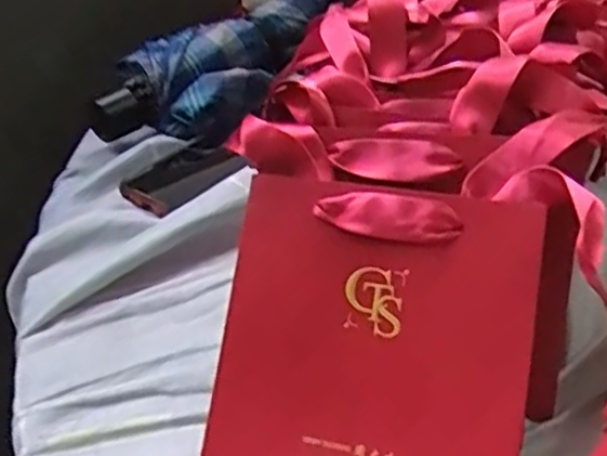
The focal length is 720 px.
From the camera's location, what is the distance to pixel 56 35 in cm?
78.8

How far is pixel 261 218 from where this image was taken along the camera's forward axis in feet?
1.142

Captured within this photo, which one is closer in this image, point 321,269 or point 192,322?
point 321,269

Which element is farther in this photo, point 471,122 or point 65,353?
point 65,353

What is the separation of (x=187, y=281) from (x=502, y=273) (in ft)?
0.684

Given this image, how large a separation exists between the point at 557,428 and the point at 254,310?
0.500 ft

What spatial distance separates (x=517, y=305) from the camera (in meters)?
0.309

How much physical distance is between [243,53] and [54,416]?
0.352 meters

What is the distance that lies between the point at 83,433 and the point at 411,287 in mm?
177

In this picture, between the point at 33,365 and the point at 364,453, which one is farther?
the point at 33,365

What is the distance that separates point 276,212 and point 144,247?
140 millimetres

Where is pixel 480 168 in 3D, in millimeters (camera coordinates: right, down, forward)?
(82, -27, 327)

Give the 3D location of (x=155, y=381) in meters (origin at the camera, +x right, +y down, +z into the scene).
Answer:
(-0.078, 0.081, 0.384)

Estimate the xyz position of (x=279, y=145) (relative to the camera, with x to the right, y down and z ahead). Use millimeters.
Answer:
(-12, -40, 349)

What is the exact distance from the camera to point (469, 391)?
1.013ft

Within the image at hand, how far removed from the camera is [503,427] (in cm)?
30.4

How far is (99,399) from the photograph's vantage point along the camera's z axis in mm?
375

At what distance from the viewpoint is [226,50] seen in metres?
0.602

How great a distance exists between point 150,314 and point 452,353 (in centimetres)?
19.2

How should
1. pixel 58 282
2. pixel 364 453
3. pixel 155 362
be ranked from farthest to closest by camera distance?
pixel 58 282
pixel 155 362
pixel 364 453

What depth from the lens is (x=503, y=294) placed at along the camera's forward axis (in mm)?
311

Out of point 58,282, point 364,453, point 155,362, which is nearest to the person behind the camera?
point 364,453

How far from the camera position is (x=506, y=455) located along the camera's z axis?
30.3cm
